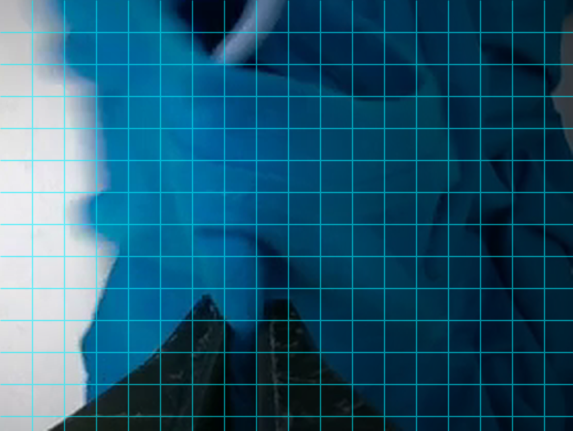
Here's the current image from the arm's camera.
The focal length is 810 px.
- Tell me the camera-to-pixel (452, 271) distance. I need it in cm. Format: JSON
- {"value_cm": 26.8}
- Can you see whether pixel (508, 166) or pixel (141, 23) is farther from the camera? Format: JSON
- {"value": "pixel (508, 166)"}
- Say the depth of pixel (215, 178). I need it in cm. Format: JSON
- {"value_cm": 13.6}
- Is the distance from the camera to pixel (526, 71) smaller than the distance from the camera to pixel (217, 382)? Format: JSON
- {"value": false}
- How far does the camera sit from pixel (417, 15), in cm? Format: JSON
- {"value_cm": 25.7}
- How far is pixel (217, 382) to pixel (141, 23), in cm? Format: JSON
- {"value_cm": 7.2}
